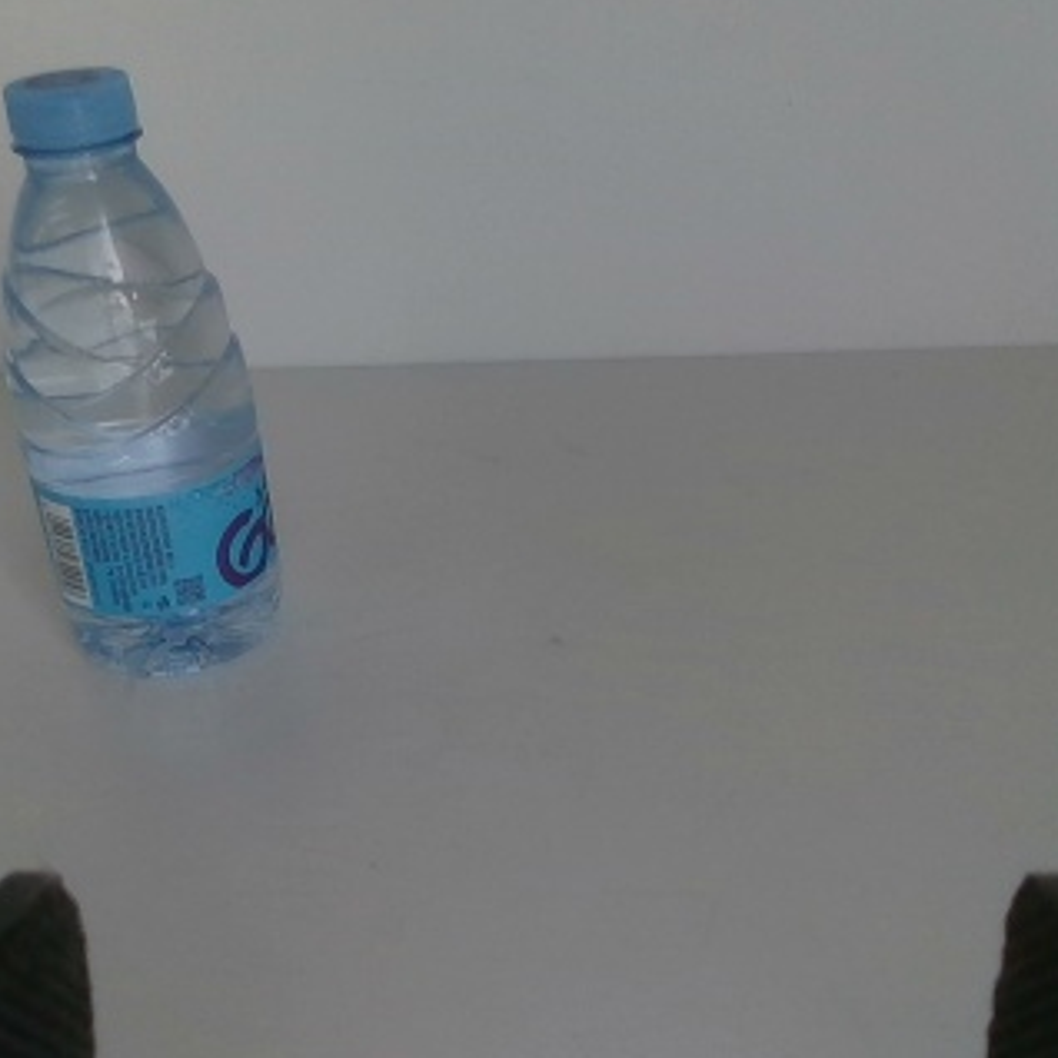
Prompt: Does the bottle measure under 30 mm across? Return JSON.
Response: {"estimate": false}

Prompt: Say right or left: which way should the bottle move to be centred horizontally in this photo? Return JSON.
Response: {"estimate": "right"}

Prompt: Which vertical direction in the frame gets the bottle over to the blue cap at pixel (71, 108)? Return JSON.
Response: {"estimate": "up"}

